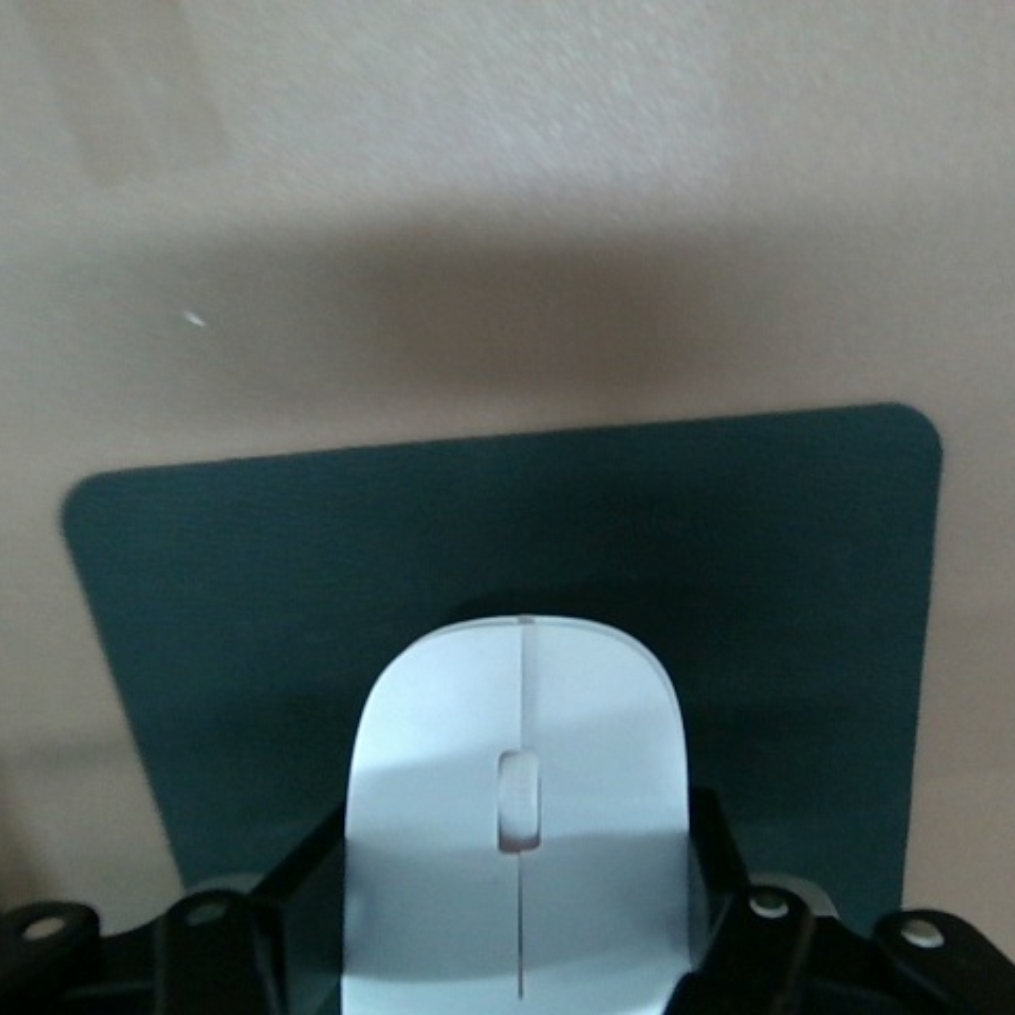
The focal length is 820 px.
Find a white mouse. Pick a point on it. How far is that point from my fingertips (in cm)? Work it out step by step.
Where the fingertips would meet: pixel (528, 826), depth ≈ 16.4 cm
White mouse: pixel (519, 829), depth ≈ 13.9 cm
Forward = object depth − fingertip depth = 13.9 − 16.4 = -2.5 cm
Right of the fingertips ≈ 0.0 cm
Down from the fingertips ≈ -0.9 cm
Total distance = √(forward² + right² + down²) = √((-2.5)² + 0.0² + (-0.9)²) = 2.7 cm
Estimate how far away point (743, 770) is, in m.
0.178
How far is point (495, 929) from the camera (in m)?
0.135
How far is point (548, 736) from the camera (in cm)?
14.2
